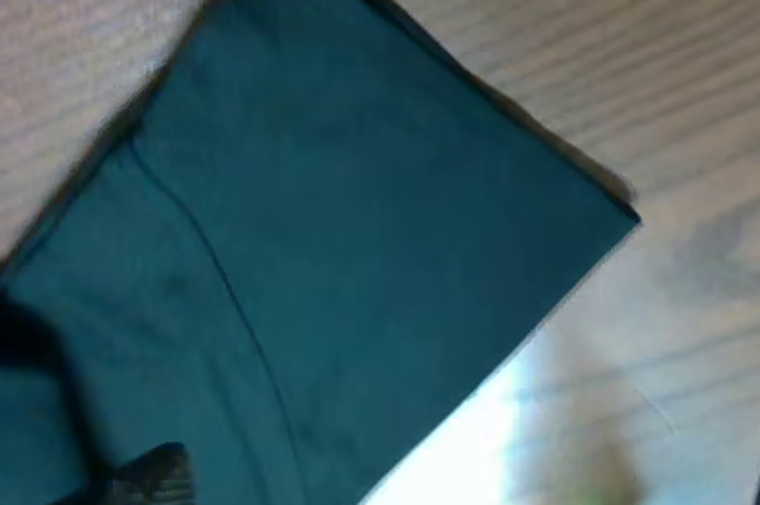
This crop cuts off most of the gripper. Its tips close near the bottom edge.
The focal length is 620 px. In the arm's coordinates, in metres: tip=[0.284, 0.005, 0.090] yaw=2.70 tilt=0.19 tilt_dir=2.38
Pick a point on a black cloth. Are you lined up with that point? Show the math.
Black cloth: at (320, 238)
Going straight down, the gripper lands at: (413, 227)
Error right in the image ≈ -0.027 m
Error up in the image ≈ -0.002 m
Image right, in the arm's axes = (cos(yaw), sin(yaw)) = (cos(2.70), sin(2.70)) = (-0.904, 0.427)
Image up, in the arm's axes = (-sin(yaw), cos(yaw)) = (-0.427, -0.904)
Move = error right × image right + error up × image up = -0.027 × (-0.904, 0.427) + (-0.002) × (-0.427, -0.904) = (0.025, -0.010) m
Target = tip + move = (0.284, 0.005) + (0.025, -0.010) = (0.309, -0.005) m
Length of the move = √(0.025² + (-0.010)²) = 0.027 m
Lined up (within 0.02 m)? 0.027 ≥ 0.02, so no
